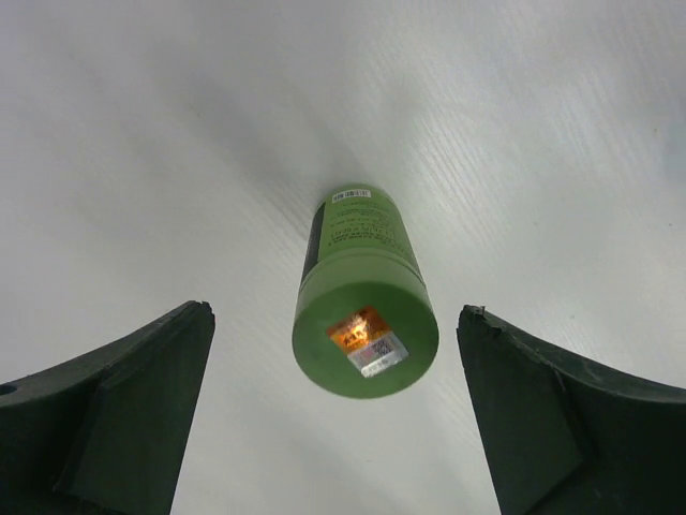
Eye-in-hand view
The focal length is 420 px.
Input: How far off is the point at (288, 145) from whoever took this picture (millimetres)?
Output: Approximately 212 millimetres.
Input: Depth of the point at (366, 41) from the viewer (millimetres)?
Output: 191 millimetres.
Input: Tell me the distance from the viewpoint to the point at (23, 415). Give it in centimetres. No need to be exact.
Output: 6 centimetres from the camera.
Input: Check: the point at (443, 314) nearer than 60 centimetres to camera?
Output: Yes.
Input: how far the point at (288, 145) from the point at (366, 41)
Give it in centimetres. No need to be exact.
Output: That's roughly 6 centimetres.
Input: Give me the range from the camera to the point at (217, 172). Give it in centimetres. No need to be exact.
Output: That's 22 centimetres.
